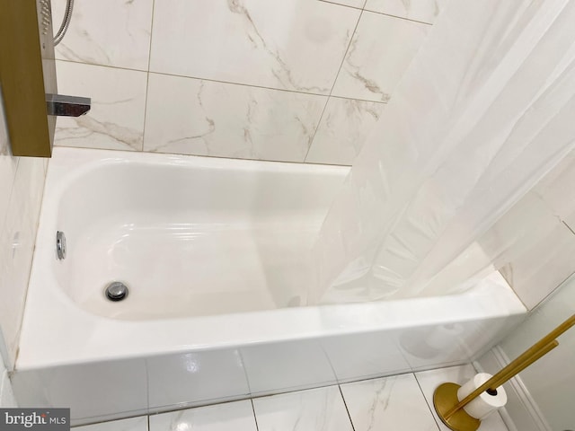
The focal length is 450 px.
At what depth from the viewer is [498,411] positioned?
1664mm

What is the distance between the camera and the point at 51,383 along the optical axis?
996mm

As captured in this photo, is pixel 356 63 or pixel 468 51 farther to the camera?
pixel 356 63

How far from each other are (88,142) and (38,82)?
2.56ft

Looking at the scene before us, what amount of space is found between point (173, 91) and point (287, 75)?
1.17ft

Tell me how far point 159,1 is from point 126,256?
0.84 meters

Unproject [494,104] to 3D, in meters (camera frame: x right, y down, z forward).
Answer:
(0.40, -0.21, 0.85)

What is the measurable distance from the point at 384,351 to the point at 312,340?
350 mm

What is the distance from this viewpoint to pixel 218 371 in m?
1.21

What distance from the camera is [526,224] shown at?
1.23m

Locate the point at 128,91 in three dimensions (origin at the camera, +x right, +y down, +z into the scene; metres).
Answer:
(-0.47, -0.37, 1.32)

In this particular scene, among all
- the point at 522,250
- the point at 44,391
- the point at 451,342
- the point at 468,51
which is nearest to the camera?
the point at 468,51

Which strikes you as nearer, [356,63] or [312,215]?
[356,63]

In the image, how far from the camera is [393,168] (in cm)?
104

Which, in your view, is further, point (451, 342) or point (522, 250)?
point (451, 342)

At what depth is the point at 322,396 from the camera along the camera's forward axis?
1530 millimetres

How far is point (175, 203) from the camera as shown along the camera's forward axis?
163cm

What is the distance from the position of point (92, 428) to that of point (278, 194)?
3.21 feet

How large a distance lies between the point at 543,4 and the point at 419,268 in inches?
27.5

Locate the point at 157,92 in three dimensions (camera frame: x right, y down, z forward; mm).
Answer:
(-393, -371, 1349)

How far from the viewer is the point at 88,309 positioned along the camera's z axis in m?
1.38

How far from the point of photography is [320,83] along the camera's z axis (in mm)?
1471

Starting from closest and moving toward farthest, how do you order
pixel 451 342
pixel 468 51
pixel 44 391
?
1. pixel 468 51
2. pixel 44 391
3. pixel 451 342
